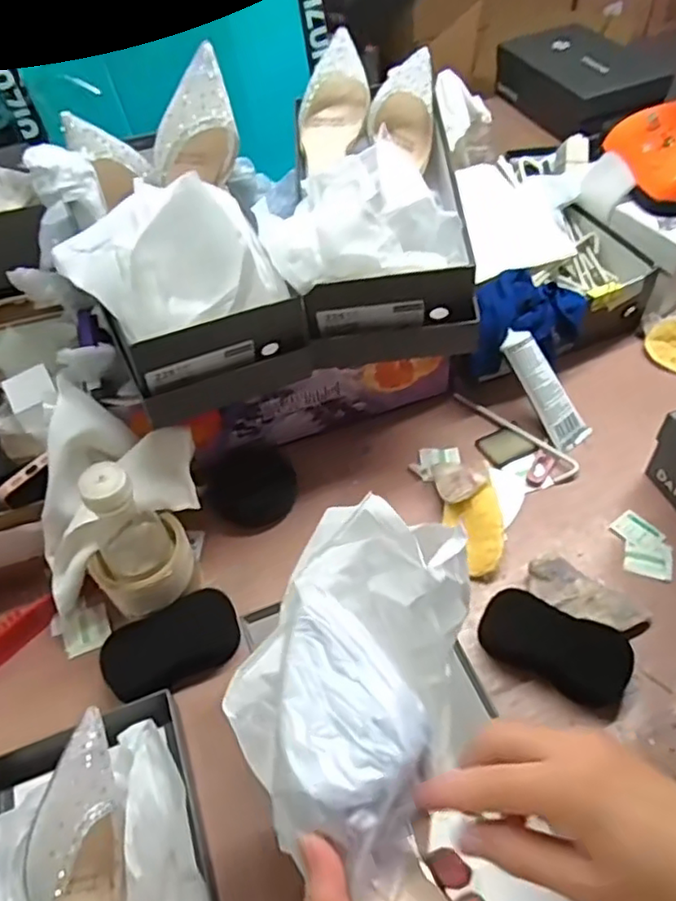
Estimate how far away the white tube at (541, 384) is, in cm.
72.1
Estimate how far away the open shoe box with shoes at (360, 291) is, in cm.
63.1
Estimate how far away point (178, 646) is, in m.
0.583
